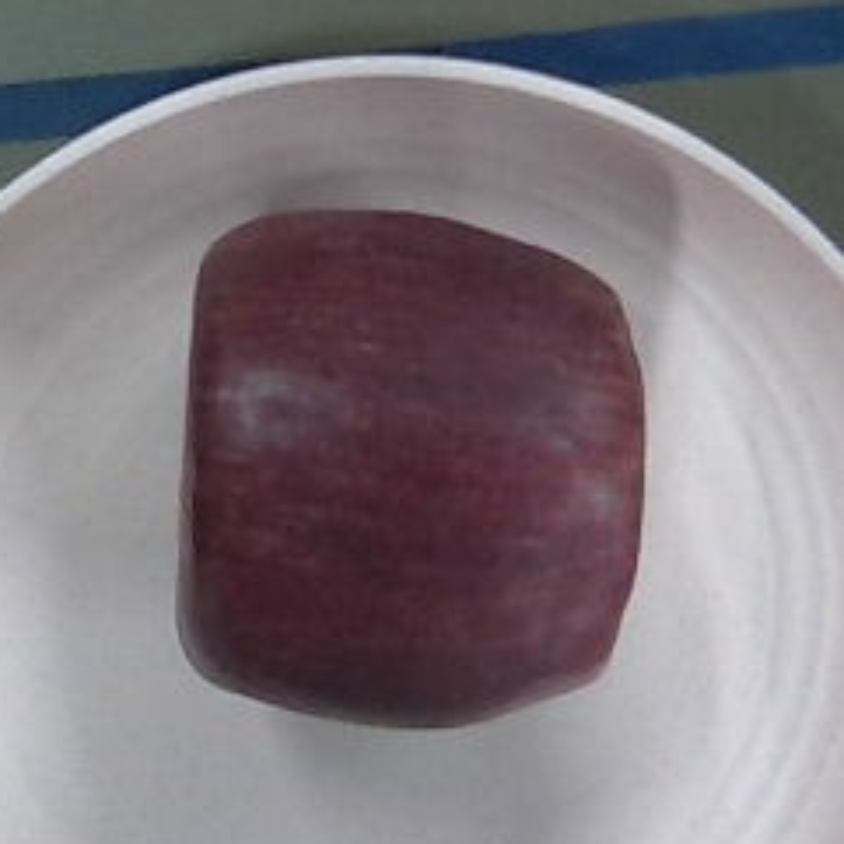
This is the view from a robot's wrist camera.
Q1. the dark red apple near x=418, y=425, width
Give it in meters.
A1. 0.060 meters

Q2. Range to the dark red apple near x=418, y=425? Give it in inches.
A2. 8.3 inches

